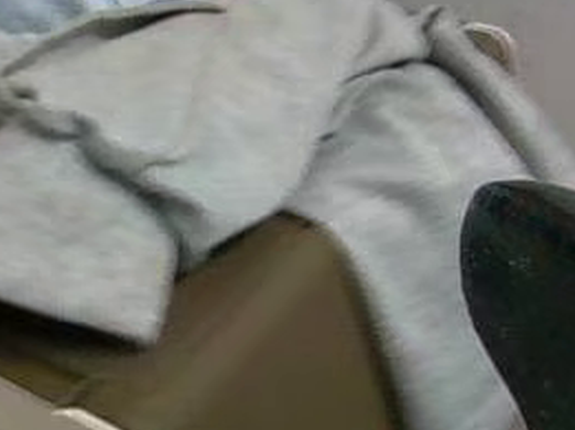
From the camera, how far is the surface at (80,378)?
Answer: It's about 26.3 centimeters away.
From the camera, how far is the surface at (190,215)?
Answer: It's about 29.5 centimeters away.
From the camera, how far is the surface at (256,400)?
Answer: It's about 30.1 centimeters away.
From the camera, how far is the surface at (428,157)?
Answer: It's about 38.8 centimeters away.
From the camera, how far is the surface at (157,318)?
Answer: It's about 27.9 centimeters away.
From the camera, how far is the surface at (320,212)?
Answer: It's about 35.6 centimeters away.
